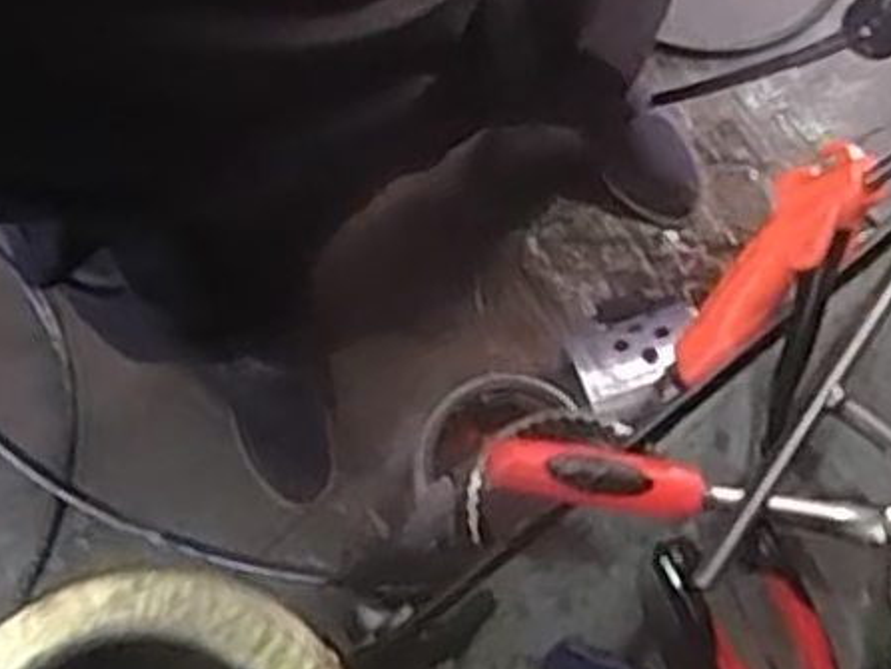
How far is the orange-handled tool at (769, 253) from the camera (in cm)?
57.2
